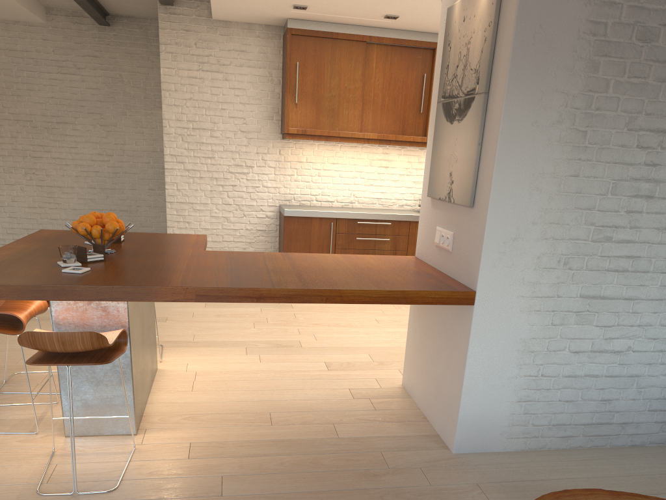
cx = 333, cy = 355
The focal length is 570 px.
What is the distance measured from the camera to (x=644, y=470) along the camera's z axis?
3087mm

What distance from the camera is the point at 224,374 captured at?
405 cm

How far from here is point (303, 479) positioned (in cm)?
281

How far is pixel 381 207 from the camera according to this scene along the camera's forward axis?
23.3 ft

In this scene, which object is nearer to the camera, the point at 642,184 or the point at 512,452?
the point at 642,184

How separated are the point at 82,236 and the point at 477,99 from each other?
7.20ft

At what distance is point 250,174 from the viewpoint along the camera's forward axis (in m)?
6.69

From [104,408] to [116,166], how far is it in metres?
5.84

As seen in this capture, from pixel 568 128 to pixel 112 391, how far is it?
8.62 ft

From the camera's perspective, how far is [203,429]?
3247mm

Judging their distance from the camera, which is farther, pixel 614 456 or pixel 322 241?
pixel 322 241

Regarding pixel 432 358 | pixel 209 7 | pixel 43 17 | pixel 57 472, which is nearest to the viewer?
pixel 57 472

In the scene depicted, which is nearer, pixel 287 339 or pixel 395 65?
pixel 287 339

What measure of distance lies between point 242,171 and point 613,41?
479 cm

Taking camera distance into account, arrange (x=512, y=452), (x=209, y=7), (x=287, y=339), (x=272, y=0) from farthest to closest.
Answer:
(x=209, y=7)
(x=272, y=0)
(x=287, y=339)
(x=512, y=452)

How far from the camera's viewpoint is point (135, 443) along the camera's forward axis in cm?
305

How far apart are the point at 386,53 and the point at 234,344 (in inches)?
148

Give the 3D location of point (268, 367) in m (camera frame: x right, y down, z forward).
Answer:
(-0.48, 0.09, 4.23)

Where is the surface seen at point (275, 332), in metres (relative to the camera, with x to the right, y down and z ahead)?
(-0.51, -0.21, 5.06)

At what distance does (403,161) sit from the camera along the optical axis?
695 cm

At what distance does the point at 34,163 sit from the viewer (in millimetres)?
7635

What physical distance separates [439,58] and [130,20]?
5712mm

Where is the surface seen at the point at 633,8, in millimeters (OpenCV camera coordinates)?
(1327, -1535, 2507)
